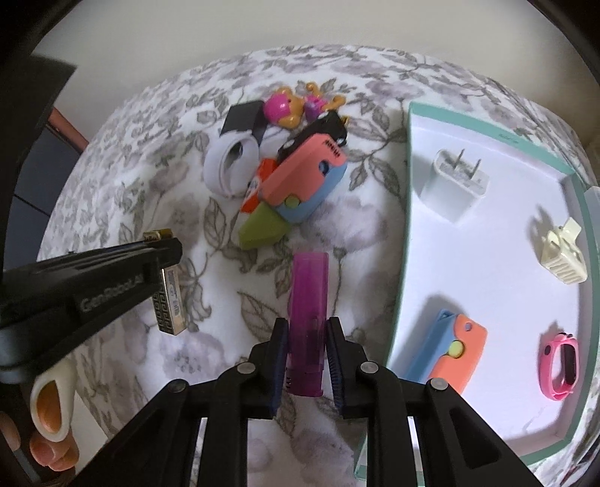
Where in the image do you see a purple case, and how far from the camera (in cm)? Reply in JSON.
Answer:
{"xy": [308, 311], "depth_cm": 12.1}

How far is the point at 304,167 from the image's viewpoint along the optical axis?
15.4 cm

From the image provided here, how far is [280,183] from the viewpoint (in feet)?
0.495

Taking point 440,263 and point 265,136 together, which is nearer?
point 440,263

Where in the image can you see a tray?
(407, 210)

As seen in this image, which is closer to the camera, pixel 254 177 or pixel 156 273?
pixel 156 273

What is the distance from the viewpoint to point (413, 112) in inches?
6.49

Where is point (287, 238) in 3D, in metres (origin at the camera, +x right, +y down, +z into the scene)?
(-0.013, -0.020, 0.176)

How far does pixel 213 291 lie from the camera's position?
176 millimetres

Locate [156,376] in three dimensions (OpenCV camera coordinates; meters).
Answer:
(-0.138, 0.105, 0.165)

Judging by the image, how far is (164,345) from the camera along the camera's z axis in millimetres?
172

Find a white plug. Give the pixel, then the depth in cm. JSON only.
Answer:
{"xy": [459, 185], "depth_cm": 11.5}

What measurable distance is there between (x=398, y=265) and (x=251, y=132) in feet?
0.534

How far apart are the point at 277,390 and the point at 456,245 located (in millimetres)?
154

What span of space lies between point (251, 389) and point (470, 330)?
0.124m

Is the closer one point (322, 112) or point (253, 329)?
point (253, 329)

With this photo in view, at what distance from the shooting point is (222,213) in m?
0.196

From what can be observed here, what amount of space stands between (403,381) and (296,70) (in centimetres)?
37.6

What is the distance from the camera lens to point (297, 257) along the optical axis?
129 mm

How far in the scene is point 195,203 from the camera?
0.681ft
